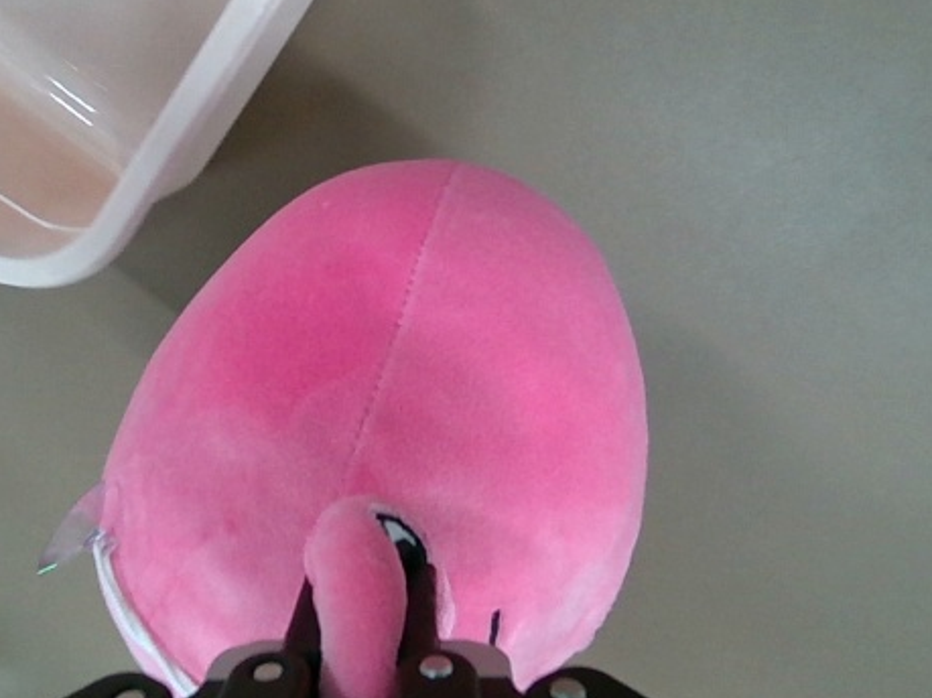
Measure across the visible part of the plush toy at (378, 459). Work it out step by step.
Physical size ≈ 13.9 cm
Edge pixels: (183, 313), (599, 624)
Size in the image = √((599 - 183)² + (624 - 313)²) = 519 px
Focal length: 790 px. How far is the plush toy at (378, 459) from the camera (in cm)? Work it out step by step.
Depth = focal length · physical size / size in the image = 790 · 13.9 / 519 = 21.2 cm
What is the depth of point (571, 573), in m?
0.194
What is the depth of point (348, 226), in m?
0.213
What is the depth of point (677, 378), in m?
0.454
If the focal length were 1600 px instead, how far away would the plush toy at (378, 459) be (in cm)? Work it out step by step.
Depth = focal length · physical size / size in the image = 1600 · 13.9 / 519 = 42.9 cm
